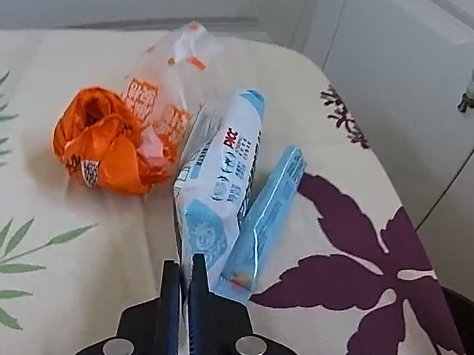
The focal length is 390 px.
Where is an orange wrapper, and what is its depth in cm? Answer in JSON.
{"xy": [98, 135], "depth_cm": 15.9}
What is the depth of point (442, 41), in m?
0.43
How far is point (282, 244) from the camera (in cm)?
16.7
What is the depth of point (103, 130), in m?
0.16
